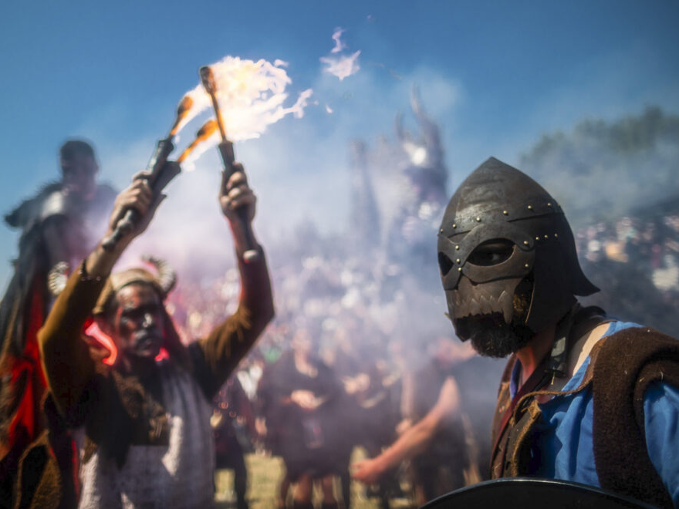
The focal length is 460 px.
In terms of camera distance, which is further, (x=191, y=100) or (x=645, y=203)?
(x=645, y=203)

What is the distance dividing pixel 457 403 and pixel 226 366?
2638mm

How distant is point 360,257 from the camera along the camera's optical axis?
5.45 meters

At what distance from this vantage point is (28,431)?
383 centimetres

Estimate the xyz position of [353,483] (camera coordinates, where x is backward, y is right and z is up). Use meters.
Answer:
(-4.84, 0.15, -2.42)

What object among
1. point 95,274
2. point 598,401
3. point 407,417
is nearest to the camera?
point 598,401

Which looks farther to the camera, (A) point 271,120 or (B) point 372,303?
(B) point 372,303

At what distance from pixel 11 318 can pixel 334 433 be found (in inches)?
136

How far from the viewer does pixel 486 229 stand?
6.38 ft

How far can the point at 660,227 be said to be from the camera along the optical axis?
5372 millimetres

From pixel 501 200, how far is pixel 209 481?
9.84 feet

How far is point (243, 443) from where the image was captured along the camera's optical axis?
4954mm

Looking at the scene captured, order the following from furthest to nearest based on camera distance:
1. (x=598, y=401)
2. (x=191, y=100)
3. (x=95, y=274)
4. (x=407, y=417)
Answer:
(x=407, y=417), (x=191, y=100), (x=95, y=274), (x=598, y=401)

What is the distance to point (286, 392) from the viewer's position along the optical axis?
5376 millimetres

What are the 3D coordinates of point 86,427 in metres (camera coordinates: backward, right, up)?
(-3.26, -1.82, -1.25)

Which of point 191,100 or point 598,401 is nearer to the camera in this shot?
point 598,401

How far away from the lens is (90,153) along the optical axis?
502 cm

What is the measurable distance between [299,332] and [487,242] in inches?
156

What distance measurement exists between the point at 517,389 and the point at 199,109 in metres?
3.23

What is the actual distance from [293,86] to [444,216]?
2.75 metres

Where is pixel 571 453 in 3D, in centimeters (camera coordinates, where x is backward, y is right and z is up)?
(-159, 80, -68)

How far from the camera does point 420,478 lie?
4857mm

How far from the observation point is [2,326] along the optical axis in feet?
13.9
